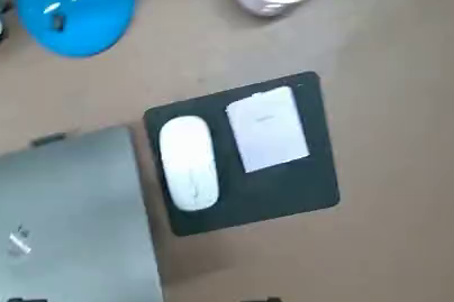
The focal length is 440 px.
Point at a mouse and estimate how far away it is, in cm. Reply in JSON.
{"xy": [188, 161], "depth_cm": 50.1}
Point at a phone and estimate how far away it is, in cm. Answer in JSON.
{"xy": [268, 129], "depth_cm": 49.6}
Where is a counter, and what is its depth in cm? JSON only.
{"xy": [441, 281], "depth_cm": 53.1}
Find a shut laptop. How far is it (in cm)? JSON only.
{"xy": [30, 235], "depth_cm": 49.7}
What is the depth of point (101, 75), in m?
0.516
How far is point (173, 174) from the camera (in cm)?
50.7
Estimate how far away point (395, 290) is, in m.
0.538
